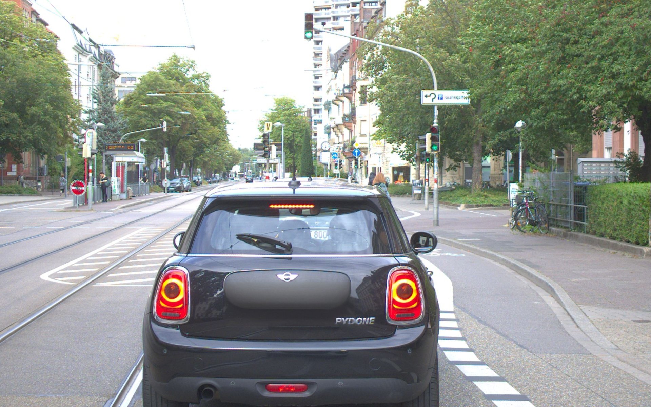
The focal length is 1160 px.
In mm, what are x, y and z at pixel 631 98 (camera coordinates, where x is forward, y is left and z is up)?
(20443, -5428, 1766)

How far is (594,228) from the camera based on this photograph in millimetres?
25492

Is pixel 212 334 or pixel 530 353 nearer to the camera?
pixel 212 334

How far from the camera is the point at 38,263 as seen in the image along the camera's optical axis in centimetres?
2000

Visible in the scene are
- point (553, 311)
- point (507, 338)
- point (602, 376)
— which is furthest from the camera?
point (553, 311)

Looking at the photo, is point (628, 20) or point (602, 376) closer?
point (602, 376)

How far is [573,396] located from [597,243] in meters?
15.8

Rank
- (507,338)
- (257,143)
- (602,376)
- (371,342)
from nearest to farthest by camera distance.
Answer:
(371,342)
(602,376)
(507,338)
(257,143)

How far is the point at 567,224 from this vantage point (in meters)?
27.5

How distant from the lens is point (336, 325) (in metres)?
6.19

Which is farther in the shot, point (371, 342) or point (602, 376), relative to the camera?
point (602, 376)

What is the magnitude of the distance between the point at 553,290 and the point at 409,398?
998 centimetres

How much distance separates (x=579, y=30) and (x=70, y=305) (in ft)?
38.5

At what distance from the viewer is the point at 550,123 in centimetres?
2280

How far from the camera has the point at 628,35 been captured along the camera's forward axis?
20.6 m

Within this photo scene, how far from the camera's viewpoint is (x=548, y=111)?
21806 mm

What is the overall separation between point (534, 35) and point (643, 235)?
493 cm

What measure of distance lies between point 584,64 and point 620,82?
0.83m

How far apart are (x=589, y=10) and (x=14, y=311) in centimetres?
1275

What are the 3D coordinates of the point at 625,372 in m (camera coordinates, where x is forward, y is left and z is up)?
(9.32, -2.43, -1.38)

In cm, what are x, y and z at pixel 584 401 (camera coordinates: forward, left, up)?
(807, -181, -139)

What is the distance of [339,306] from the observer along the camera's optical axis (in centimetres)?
609

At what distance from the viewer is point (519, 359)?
9.91 metres
